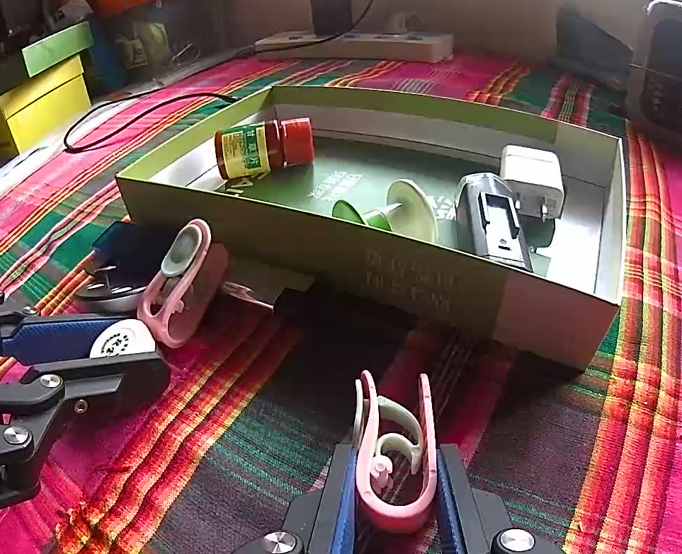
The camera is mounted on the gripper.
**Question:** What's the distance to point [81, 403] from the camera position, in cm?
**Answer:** Approx. 11.6 cm

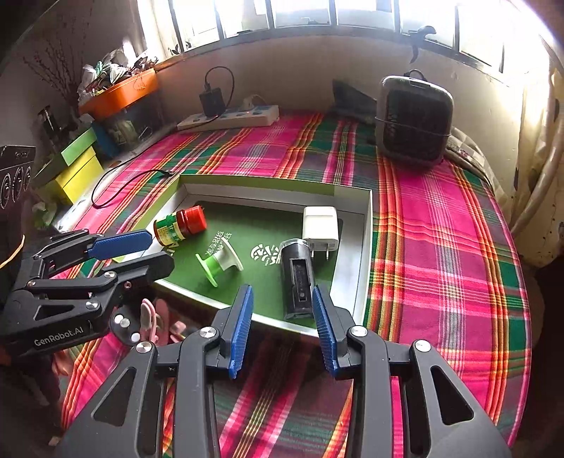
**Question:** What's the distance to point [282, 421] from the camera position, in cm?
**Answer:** Approx. 11.4 cm

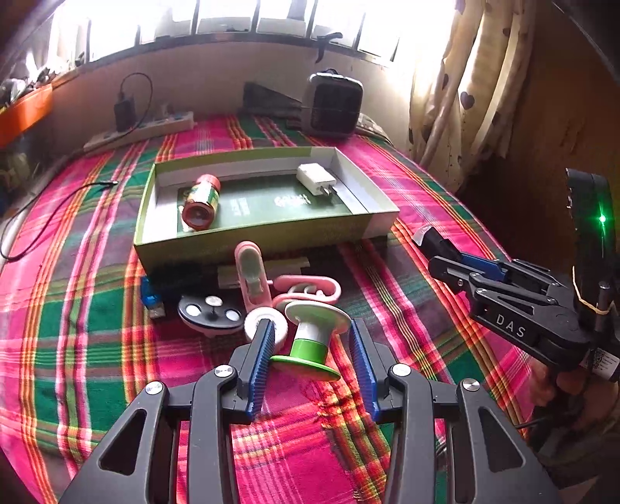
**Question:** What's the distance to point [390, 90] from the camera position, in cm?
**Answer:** Approx. 55.7 cm

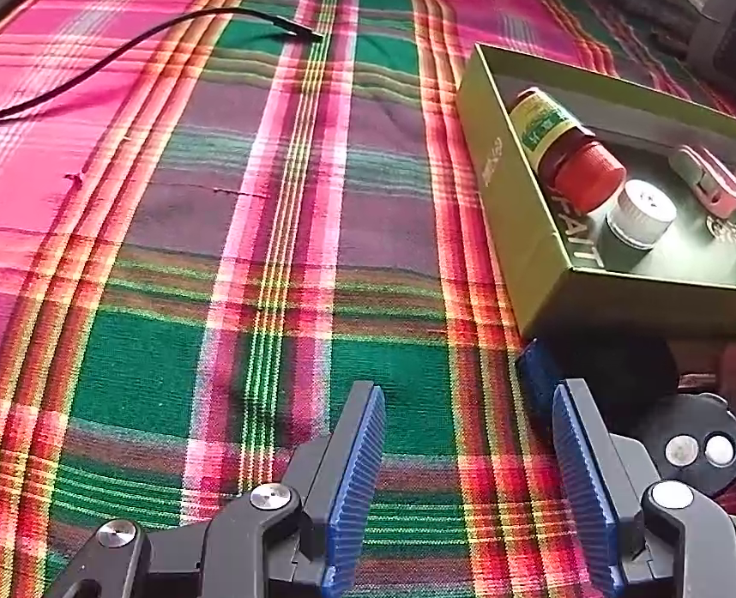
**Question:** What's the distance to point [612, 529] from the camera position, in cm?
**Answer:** Approx. 6.9 cm

